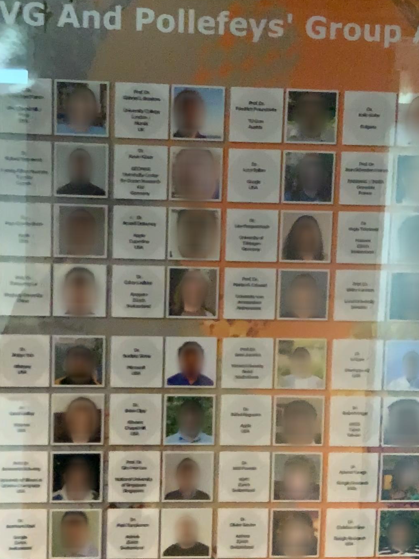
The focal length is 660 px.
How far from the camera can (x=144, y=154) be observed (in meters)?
0.87

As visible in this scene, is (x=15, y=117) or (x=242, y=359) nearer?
(x=15, y=117)

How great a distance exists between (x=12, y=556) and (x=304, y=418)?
0.44 meters

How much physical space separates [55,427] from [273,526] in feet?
1.09

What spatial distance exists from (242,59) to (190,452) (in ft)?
1.76

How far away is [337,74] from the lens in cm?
89

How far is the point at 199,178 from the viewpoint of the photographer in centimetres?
88

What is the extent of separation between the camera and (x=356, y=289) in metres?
0.92

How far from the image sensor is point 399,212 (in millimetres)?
914

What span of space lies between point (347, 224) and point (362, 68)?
21 centimetres

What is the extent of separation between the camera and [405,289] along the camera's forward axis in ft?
3.03

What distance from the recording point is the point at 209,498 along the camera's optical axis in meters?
0.91

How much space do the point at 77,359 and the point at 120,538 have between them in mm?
256

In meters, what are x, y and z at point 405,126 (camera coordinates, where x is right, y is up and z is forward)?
(0.27, 0.21, 0.91)

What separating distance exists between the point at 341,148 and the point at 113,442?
505mm

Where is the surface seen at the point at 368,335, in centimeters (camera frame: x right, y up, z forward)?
(22, -8, 92)

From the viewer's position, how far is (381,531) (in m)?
0.94

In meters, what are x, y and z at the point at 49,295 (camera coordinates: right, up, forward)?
(-0.21, -0.02, 0.87)

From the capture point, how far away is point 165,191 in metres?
0.88
